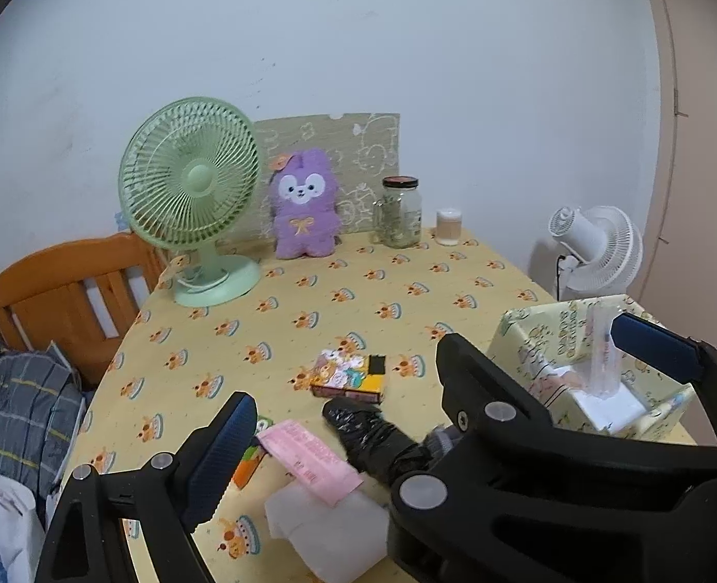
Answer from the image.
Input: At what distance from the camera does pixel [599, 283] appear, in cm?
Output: 64.1 cm
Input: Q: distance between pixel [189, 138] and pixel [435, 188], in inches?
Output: 22.1 in
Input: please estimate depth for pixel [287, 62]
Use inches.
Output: 20.6 in
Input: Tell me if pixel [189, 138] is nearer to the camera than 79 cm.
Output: yep
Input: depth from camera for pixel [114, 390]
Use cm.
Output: 31.1 cm
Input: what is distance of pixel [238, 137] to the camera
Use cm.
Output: 39.0 cm
